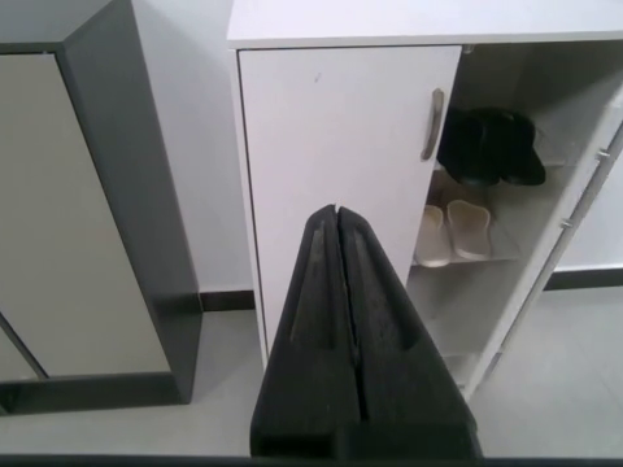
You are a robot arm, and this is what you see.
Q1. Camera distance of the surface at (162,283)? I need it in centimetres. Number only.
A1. 74.0

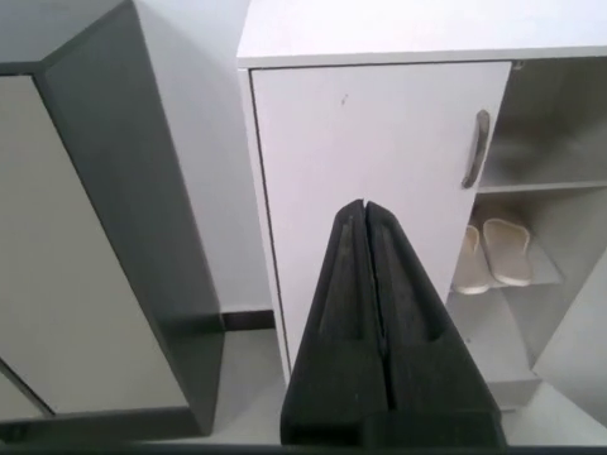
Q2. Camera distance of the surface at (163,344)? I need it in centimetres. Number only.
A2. 62.5

